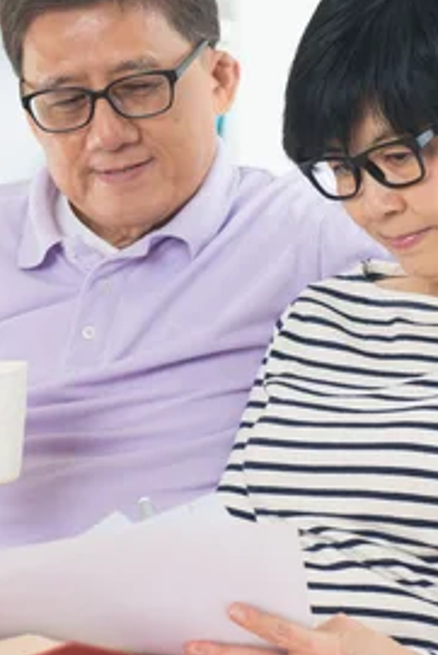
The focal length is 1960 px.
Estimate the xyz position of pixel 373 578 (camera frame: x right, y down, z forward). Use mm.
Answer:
(117, 191, 1487)

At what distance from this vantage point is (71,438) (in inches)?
74.3

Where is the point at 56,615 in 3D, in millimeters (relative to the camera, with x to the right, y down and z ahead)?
(-112, 198, 1355)

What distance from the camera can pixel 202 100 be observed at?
1.91m

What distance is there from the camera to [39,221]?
1966 mm

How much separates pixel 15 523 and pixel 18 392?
0.26 meters

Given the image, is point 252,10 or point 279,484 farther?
point 252,10

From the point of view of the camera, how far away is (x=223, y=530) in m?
1.25

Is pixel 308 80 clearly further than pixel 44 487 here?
No

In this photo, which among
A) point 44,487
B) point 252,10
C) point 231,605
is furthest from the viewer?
point 252,10

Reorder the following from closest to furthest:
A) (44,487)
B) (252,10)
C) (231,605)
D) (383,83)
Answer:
(231,605) < (383,83) < (44,487) < (252,10)

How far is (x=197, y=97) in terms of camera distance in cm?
190

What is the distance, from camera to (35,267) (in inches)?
77.4

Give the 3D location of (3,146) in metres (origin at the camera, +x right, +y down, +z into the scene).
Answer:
(-0.35, -0.30, 3.22)

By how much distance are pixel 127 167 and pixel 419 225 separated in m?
0.41

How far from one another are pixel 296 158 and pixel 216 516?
1.45ft

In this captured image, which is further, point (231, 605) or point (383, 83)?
point (383, 83)

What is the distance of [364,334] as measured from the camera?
5.41ft

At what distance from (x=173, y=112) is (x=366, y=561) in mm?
552

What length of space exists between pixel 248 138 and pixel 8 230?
1.09m

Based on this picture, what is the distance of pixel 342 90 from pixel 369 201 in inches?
3.6

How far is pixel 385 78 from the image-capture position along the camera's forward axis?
1544mm

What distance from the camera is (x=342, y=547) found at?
60.1 inches
